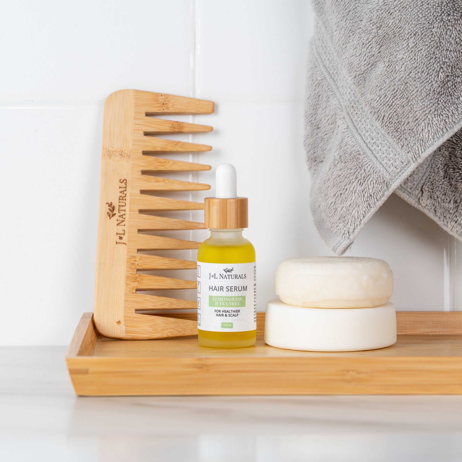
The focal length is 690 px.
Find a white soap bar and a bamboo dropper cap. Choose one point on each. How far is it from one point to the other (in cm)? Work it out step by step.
White soap bar: at (329, 328), depth ≈ 37.4 cm
Bamboo dropper cap: at (226, 202), depth ≈ 38.8 cm
Gap in the image plane ≈ 8.8 cm
Depth gap = 38.8 - 37.4 = 1.4 cm
Straight-line distance = sqrt(gap in the image plane^2 + depth gap^2) = sqrt(8.8^2 + 1.4^2) = 8.9 cm
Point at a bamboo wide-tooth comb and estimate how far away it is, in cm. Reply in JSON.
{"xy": [130, 215], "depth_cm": 43.0}
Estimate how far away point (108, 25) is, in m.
0.45
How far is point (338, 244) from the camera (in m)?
0.40
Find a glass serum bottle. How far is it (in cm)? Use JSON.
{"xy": [226, 270], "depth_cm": 38.4}
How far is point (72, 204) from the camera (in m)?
0.45
